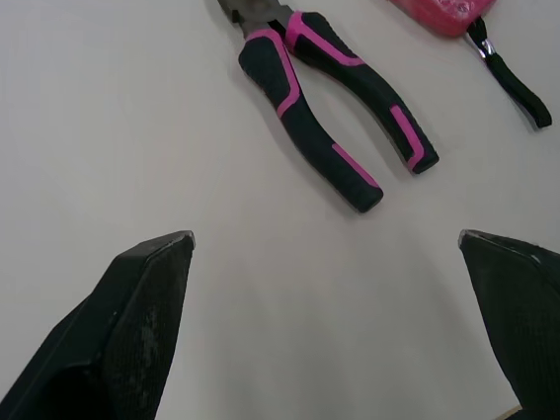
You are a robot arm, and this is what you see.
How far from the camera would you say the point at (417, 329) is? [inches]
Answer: 6
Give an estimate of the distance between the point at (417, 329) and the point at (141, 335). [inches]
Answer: 5
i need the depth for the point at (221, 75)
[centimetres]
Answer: 19
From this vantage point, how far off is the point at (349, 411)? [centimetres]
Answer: 15
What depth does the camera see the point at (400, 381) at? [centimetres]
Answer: 15
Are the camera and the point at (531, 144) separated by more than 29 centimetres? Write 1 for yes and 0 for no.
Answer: 0
